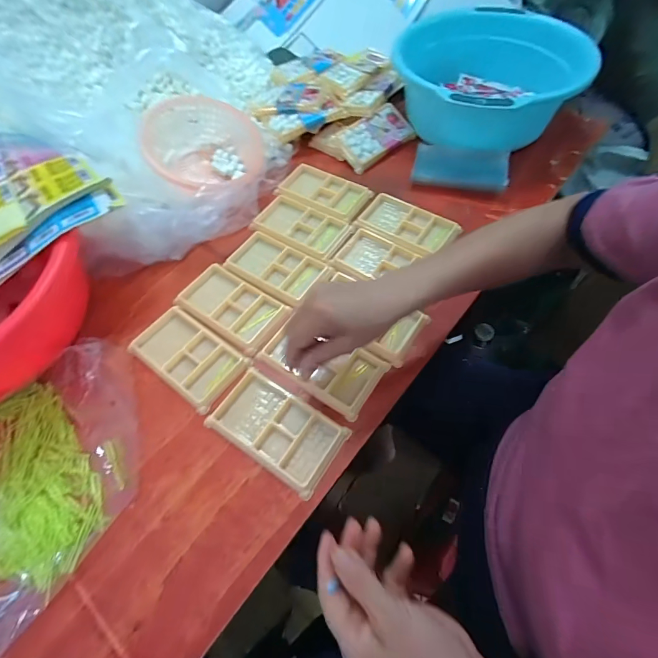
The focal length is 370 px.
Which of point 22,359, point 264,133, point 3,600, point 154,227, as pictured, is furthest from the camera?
point 264,133

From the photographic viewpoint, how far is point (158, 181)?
0.503 metres

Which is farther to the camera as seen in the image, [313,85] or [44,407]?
[313,85]

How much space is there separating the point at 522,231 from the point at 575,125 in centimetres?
43.5

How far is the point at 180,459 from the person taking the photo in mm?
383

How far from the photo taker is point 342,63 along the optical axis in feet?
2.144

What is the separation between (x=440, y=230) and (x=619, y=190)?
228mm

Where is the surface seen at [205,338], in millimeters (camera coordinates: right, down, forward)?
(-152, 11, 455)

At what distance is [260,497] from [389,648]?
0.166 meters

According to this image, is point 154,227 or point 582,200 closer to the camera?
point 582,200

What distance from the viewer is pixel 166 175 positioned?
0.495 meters

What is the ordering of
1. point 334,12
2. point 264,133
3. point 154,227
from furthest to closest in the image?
point 334,12 > point 264,133 > point 154,227

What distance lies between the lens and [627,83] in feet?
3.141

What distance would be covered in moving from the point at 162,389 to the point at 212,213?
235 mm

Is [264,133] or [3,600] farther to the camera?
[264,133]

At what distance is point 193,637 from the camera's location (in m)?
0.308

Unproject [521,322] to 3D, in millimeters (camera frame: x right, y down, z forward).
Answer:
(578, -20, 1107)

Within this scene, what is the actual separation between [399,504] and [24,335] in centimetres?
69.8

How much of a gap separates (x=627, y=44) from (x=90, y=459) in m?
1.357

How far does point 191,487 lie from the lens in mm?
370

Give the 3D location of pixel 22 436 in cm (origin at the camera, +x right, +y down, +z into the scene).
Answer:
(-33.3, 11.6, 40.1)

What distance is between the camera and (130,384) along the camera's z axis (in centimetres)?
41.0

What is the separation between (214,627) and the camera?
310 millimetres
